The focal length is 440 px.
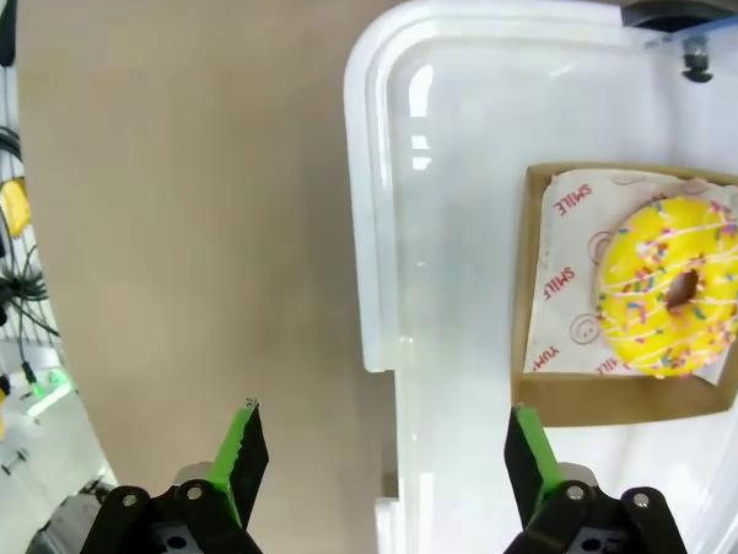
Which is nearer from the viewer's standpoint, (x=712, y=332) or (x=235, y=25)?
(x=712, y=332)

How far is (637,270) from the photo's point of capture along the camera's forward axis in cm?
17.8

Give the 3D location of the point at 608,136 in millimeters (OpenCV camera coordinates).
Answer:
(117, -69, 190)

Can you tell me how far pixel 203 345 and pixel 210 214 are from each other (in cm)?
8.9

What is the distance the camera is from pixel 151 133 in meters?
0.236

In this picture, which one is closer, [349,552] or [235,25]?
[235,25]

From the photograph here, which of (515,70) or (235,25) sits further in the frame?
(235,25)

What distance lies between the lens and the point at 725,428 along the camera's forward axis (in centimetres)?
22.9

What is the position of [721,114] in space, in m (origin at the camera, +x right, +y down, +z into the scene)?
(0.185, -0.088, 0.171)

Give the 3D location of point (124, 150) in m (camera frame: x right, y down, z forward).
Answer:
(-0.151, -0.080, 0.242)

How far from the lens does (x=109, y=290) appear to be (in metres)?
0.276

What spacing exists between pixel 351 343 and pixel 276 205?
90 millimetres

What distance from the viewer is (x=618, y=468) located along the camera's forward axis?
0.821 feet

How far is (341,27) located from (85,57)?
173 mm

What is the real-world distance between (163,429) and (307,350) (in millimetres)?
152

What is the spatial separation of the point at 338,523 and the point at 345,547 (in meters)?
0.033

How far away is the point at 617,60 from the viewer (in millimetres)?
172

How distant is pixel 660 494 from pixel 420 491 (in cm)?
21.9

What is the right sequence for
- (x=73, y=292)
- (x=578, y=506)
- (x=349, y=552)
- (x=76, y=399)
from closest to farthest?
(x=578, y=506)
(x=73, y=292)
(x=349, y=552)
(x=76, y=399)

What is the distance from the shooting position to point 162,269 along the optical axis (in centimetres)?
26.4

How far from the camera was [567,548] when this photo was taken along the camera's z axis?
0.076 meters

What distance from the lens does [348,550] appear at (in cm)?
32.9

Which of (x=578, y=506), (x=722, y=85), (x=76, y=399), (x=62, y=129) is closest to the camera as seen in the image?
(x=578, y=506)
